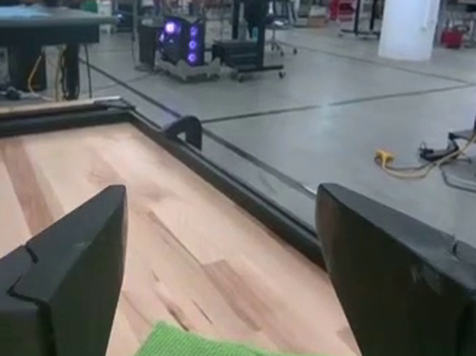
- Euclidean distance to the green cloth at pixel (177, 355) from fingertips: 183 mm
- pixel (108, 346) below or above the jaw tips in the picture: below
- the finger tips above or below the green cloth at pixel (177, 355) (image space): above
